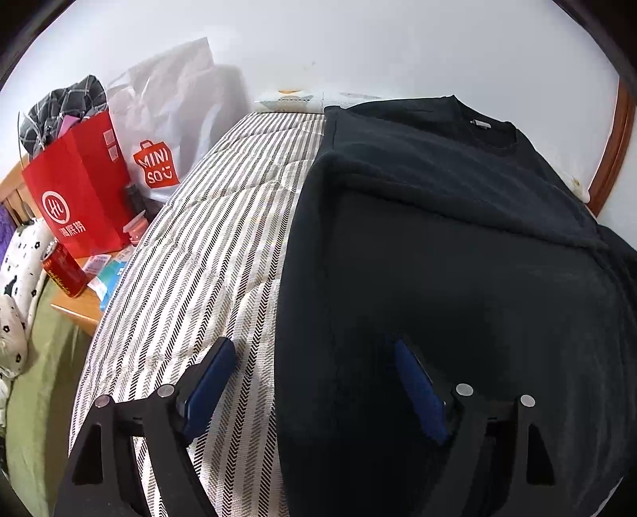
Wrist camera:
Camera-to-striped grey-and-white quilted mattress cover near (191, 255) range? Around 6.0 inches
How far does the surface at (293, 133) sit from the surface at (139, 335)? Around 11.4 inches
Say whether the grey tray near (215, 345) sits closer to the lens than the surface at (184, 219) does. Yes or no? Not in view
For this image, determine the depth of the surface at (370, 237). Around 6.2 inches
